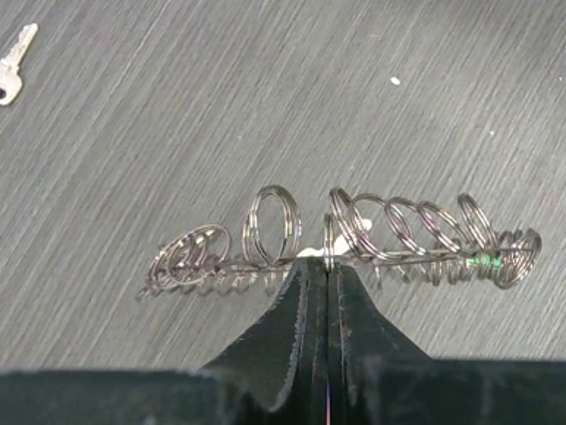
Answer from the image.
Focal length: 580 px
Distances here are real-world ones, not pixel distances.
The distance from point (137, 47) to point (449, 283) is 9 in.
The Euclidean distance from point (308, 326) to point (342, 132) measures 10 in.
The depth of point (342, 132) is 13 in.
